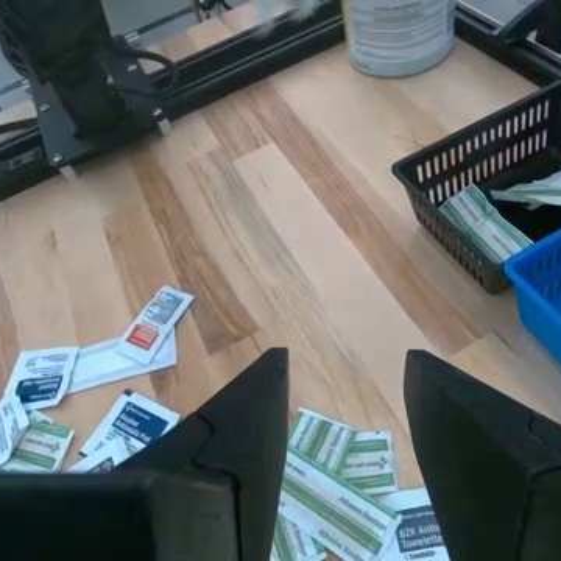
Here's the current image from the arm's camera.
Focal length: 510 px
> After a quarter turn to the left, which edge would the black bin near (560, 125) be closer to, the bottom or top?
top
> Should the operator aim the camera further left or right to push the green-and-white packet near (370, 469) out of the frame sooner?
left
